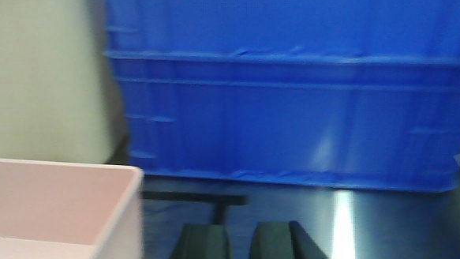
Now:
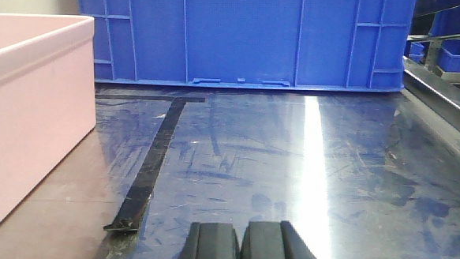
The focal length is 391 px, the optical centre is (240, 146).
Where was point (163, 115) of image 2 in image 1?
hidden
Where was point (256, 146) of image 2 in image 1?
out of view
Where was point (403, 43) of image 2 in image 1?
[457, 147]
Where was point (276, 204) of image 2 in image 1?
out of view
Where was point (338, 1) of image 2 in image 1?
[389, 110]
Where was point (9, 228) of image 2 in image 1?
out of view
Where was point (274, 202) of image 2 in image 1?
out of view
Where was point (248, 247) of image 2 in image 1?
on the gripper
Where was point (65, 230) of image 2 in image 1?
out of view
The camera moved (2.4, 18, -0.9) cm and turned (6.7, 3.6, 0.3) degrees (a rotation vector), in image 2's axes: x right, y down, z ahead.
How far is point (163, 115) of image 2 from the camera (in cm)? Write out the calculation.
Same point in image 1: hidden, so can't triangulate
Depth by eye ≈ 42.5 cm
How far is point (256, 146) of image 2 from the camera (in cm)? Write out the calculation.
Same point in image 1: out of view, so can't triangulate
Depth by eye ≈ 36.5 cm
